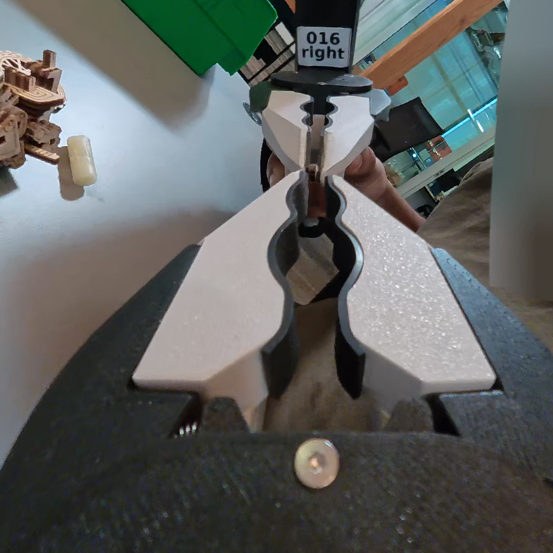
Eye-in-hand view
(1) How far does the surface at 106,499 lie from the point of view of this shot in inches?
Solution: ~2.2 inches
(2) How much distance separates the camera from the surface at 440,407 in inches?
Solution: ~2.5 inches
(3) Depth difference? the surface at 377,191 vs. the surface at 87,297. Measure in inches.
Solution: ~4.9 inches
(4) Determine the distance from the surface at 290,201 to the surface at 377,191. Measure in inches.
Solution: ~7.7 inches
